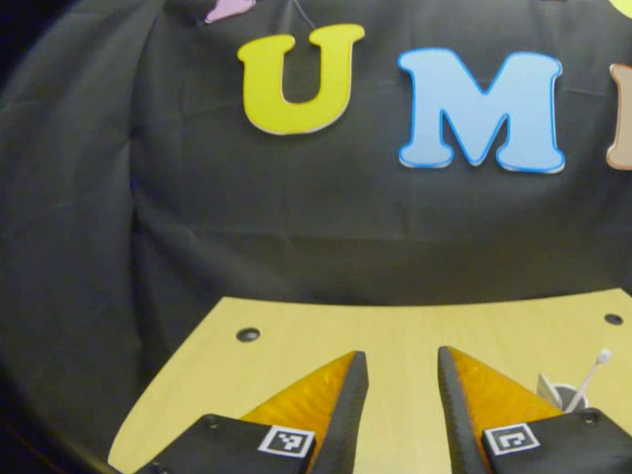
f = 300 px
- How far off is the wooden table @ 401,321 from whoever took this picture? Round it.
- The wooden table @ 401,321 sits about 31 in away.
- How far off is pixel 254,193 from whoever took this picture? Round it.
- Pixel 254,193 sits about 34 in away.
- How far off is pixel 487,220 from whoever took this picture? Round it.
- Pixel 487,220 sits about 27 in away.
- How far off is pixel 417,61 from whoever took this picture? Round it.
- Pixel 417,61 sits about 23 in away.
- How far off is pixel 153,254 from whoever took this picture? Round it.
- Pixel 153,254 sits about 40 in away.
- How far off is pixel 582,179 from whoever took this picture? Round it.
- Pixel 582,179 sits about 22 in away.
